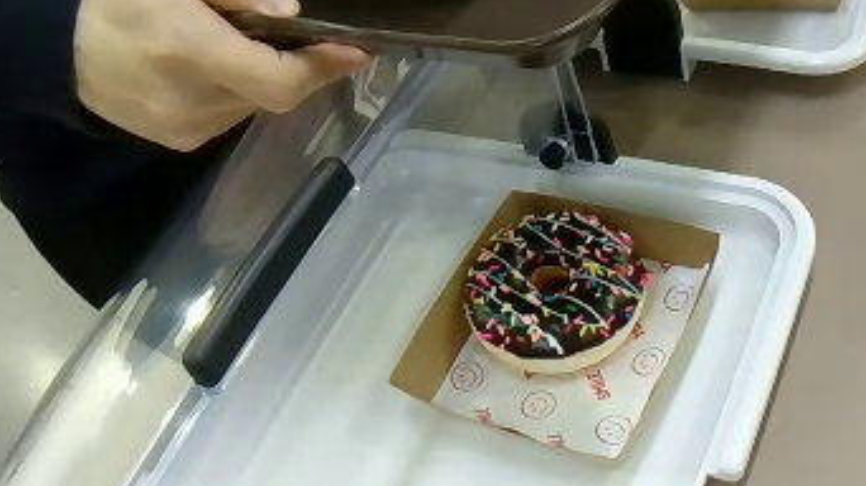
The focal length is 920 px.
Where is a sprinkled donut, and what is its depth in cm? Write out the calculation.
Pixel: (555, 284)
Endpoints: (516, 366), (591, 217)
Size in pixels = √((591 - 516)² + (366 - 217)²) = 167 px
Real size ≈ 9.1 cm
Distance = focal length · real size / size in pixels = 920 · 9.1 / 167 = 50.1 cm
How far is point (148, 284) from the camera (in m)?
0.35
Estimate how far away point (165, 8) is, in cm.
32.9
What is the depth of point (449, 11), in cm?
35.0
